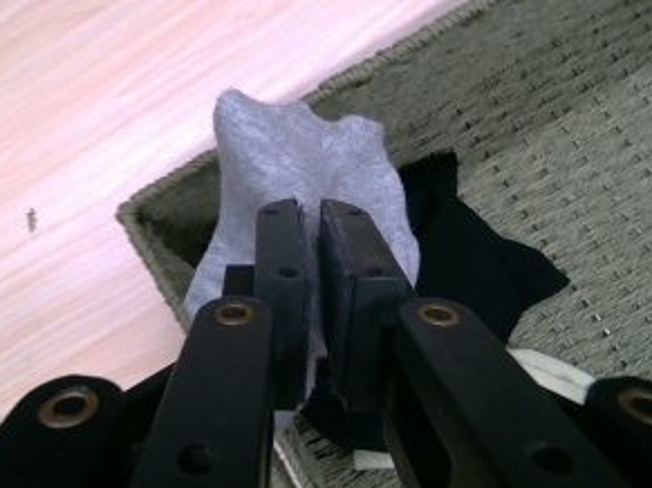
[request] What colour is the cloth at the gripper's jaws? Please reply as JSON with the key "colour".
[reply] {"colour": "grey"}
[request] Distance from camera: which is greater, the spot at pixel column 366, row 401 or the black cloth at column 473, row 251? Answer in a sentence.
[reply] The black cloth at column 473, row 251 is deeper.
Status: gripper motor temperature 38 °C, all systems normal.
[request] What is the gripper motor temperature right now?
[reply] The gripper motor temperature is 38 °C.
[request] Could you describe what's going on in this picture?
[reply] A black two-jawed gripper is at a piece of grey cloth by the corner of a greenish-grey woven basket. A black cloth and something white are also in the basket. The basket rests on a pale surface with a wood-grain look.
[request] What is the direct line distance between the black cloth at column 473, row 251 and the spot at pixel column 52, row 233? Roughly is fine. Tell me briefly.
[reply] Somewhere around 261 mm.
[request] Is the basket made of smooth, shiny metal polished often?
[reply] No, it has a woven texture.
